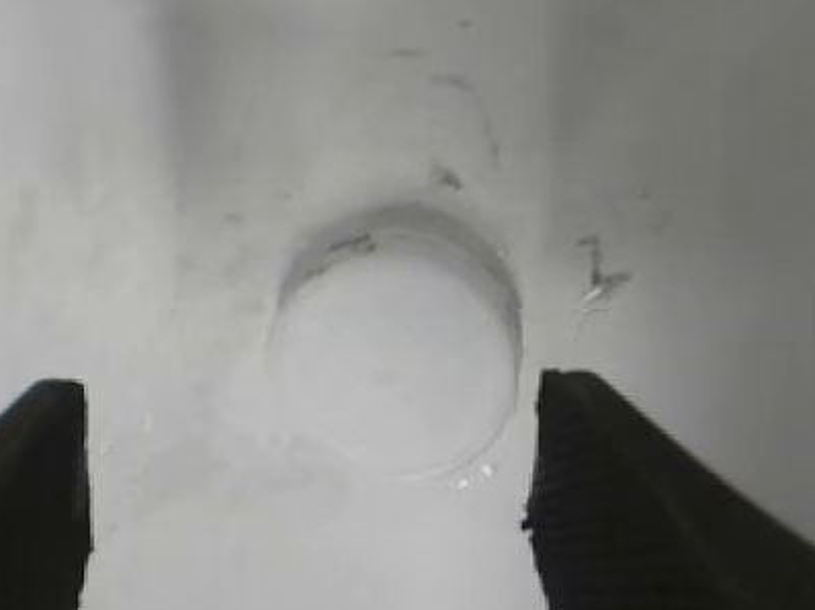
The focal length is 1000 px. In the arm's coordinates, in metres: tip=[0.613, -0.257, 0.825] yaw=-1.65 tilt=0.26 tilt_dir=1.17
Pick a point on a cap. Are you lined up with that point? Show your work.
Cap: pixel (396, 342)
Going straight down, the gripper lands at: (362, 332)
Gap right in the image ≈ 0.005 m
Gap up in the image ≈ -0.002 m
Image right, in the arm's axes = (cos(yaw), sin(yaw)) = (cos(-1.65), sin(-1.65)) = (-0.079, -0.997)
Image up, in the arm's axes = (-sin(yaw), cos(yaw)) = (0.997, -0.079)
Move = gap right × image right + gap up × image up = 0.005 × (-0.079, -0.997) + (-0.002) × (0.997, -0.079) = (-0.002, -0.005) m
Target = tip + move = (0.613, -0.257) + (-0.002, -0.005) = (0.611, -0.262) m
Length of the move = √((-0.002)² + (-0.005)²) = 0.005 m
Lined up (within 0.02 m)? 0.005 < 0.02, so yes
